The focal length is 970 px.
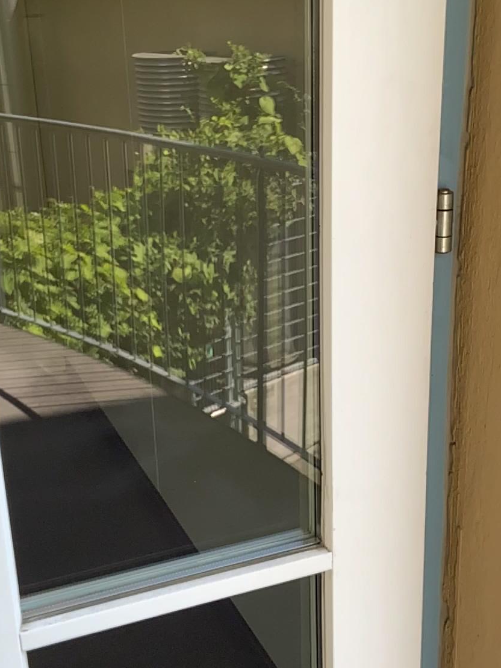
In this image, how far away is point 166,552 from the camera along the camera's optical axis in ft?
9.61

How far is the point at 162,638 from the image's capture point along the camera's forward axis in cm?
240

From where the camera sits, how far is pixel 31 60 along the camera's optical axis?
384cm

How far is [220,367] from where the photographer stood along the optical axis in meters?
2.26

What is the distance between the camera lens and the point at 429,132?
102 cm

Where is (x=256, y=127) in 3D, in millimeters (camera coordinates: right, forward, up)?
(12, 1803, 384)

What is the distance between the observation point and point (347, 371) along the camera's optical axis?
106cm

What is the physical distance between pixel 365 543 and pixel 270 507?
1.07 meters

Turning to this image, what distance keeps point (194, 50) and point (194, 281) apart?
52cm

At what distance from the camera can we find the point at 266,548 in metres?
1.13

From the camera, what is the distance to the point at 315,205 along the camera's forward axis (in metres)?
1.02

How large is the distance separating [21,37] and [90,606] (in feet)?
10.5

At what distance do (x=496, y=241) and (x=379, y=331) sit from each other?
16 centimetres

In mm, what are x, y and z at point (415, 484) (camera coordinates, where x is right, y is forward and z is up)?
(196, 1158, -180)

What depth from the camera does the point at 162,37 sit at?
2.33m

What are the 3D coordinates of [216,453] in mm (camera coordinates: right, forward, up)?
(-83, 2354, -291)
